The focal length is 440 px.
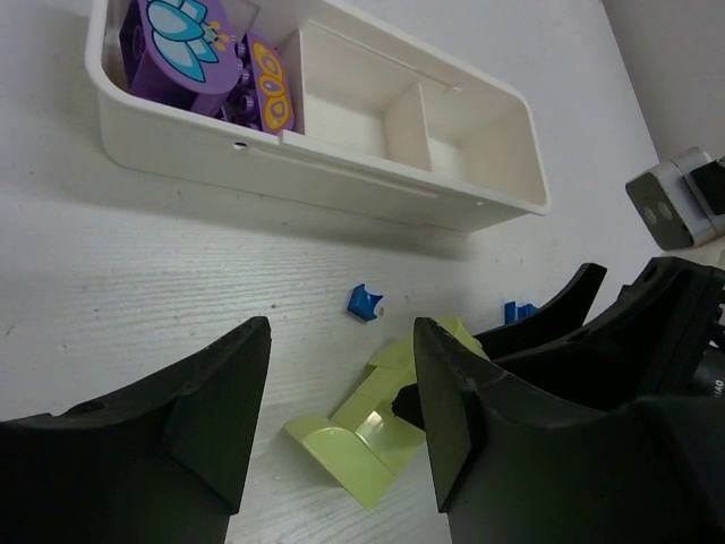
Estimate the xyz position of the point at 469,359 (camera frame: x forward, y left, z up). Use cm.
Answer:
(10.4, -2.5, -1.9)

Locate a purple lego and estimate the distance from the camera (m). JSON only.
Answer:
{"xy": [182, 51], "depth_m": 0.176}

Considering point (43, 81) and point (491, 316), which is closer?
point (43, 81)

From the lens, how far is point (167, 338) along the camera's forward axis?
19.9cm

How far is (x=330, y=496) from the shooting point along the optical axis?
0.727ft

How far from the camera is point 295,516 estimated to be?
0.209 meters

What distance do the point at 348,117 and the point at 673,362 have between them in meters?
0.231

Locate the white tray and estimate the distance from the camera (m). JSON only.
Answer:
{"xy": [341, 183], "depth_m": 0.231}

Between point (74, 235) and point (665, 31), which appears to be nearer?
point (74, 235)

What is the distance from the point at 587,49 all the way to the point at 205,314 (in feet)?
2.094

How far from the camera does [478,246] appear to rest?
1.131 feet

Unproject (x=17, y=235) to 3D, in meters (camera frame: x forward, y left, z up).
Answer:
(0.177, 0.140, 0.017)

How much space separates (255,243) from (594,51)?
612 millimetres

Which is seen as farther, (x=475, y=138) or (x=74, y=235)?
(x=475, y=138)

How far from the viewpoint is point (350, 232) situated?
276 millimetres

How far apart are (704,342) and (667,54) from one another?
71.0 centimetres

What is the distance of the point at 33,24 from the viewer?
7.98 inches

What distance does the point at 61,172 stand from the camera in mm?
192

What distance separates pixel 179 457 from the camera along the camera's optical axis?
7.5 cm
